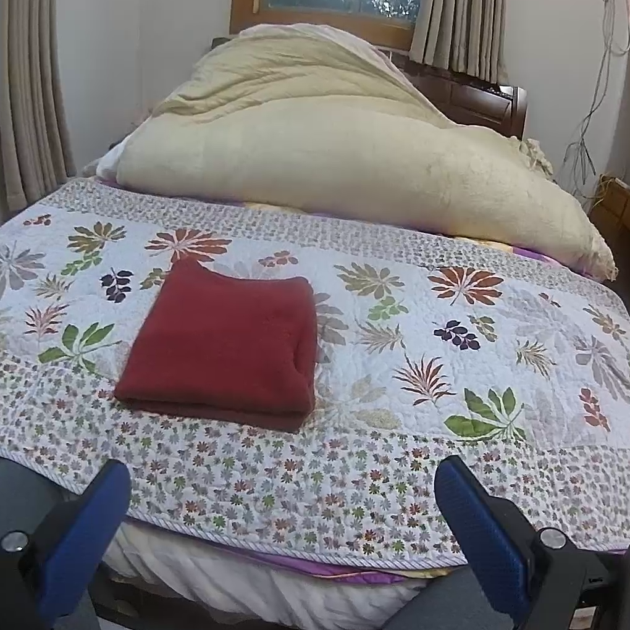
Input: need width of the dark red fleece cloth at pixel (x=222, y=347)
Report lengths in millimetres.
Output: 235 mm
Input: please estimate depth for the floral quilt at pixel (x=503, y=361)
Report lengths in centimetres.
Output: 53.5 cm
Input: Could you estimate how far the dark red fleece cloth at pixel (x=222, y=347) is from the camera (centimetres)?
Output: 46.8 cm
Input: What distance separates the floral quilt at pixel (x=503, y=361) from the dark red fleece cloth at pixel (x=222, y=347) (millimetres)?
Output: 436 mm
